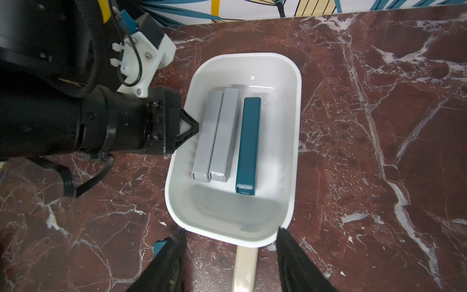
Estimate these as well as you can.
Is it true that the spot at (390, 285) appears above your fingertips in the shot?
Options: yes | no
no
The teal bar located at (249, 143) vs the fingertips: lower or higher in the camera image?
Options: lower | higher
higher
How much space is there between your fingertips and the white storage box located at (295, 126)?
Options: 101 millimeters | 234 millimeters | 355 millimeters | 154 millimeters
154 millimeters
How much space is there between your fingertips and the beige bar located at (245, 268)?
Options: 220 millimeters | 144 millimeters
144 millimeters
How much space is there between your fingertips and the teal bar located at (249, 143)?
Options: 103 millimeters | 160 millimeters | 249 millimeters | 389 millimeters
160 millimeters
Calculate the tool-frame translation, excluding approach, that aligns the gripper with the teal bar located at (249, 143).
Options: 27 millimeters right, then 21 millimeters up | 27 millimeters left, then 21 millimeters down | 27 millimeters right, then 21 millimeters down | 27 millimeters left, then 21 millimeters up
27 millimeters right, then 21 millimeters down
